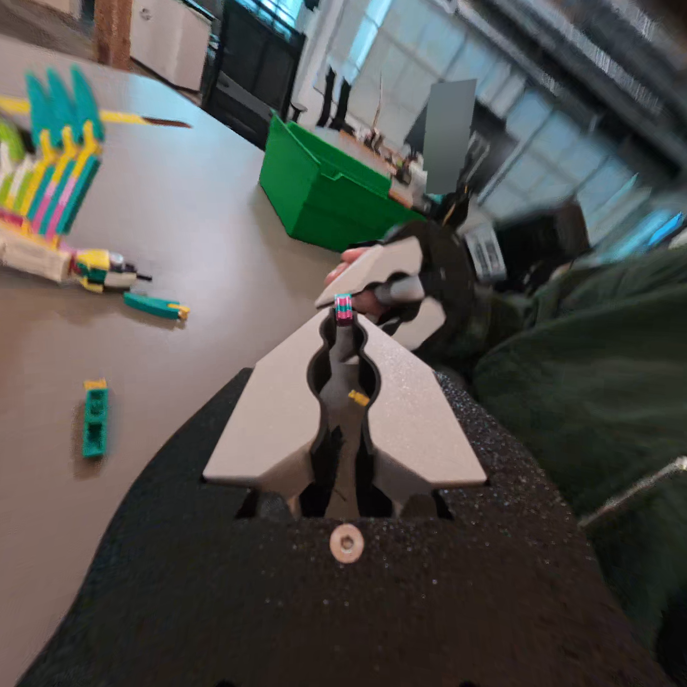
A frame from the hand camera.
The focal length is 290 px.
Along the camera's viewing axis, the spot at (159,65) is 323 centimetres out.
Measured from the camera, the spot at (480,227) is 23 centimetres away.
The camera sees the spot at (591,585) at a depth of 5 centimetres.
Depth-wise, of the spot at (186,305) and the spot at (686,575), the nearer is the spot at (686,575).
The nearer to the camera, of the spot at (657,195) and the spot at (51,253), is the spot at (51,253).
